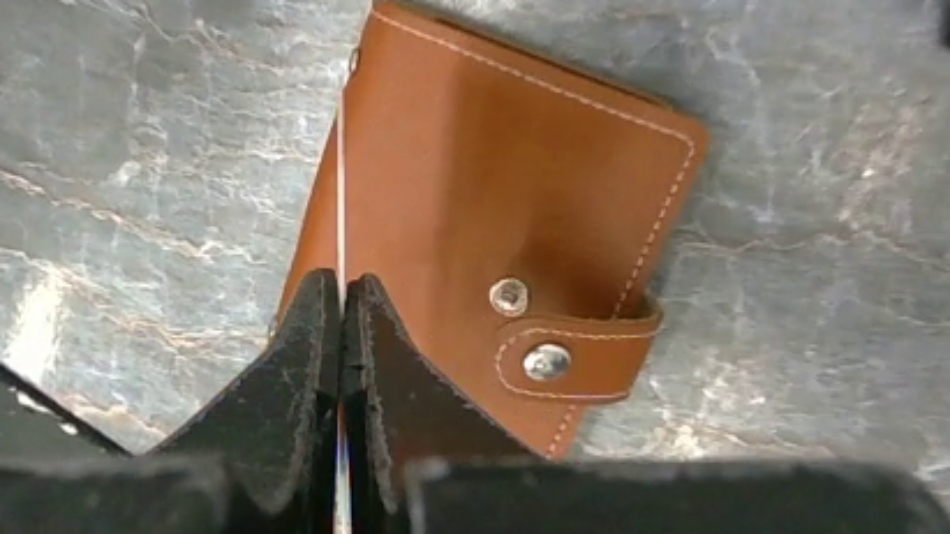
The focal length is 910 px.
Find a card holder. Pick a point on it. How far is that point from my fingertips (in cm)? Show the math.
Where the fingertips would meet: pixel (341, 297), depth: about 14.9 cm
Card holder: pixel (521, 186), depth: about 19.8 cm
Ahead = object depth - fingertip depth = 19.8 - 14.9 = 4.9 cm
Right of the fingertips: about 3.9 cm
Down from the fingertips: about -1.9 cm
Total distance = sqrt(ahead^2 + right^2 + down^2) = sqrt(4.9^2 + 3.9^2 + (-1.9)^2) = 6.5 cm
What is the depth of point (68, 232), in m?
0.269
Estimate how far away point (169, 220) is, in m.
0.254
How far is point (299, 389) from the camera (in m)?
0.096
